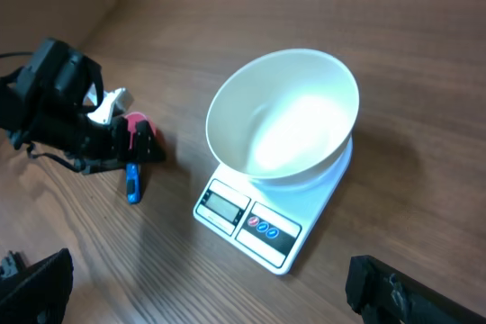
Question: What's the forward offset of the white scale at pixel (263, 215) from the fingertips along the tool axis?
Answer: 8.9 inches

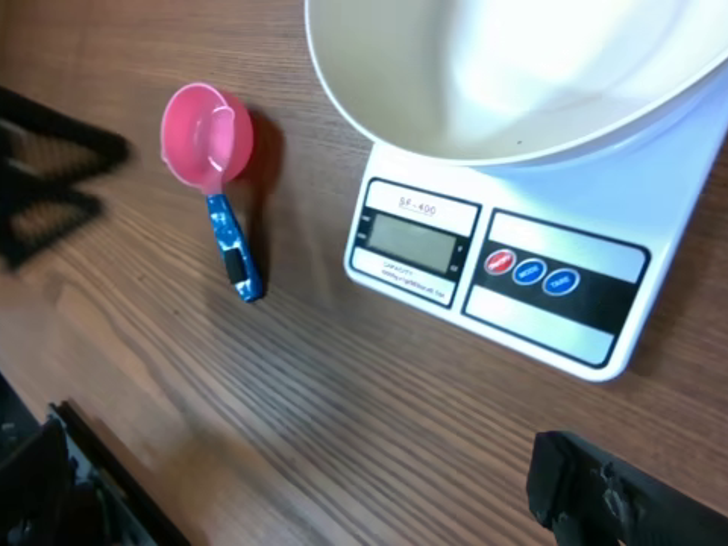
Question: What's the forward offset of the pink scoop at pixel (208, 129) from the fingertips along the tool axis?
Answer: 12.7 inches

